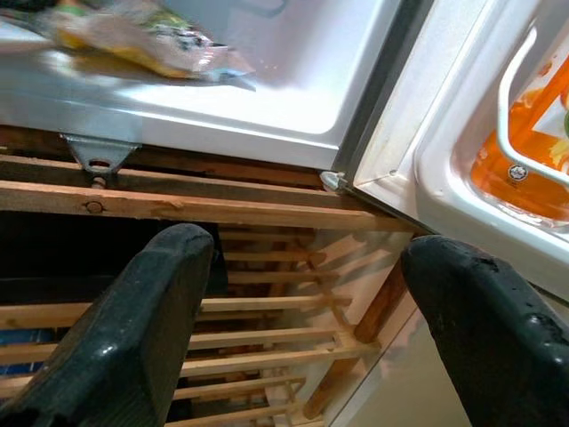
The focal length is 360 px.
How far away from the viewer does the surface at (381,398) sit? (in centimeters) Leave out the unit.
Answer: 42.6
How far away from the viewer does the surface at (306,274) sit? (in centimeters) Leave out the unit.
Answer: 49.8
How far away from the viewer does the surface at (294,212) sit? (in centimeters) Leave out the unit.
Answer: 24.8
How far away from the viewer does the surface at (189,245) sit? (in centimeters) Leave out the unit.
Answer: 8.3
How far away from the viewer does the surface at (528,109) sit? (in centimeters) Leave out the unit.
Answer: 15.8
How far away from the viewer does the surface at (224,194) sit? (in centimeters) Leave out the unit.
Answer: 24.4
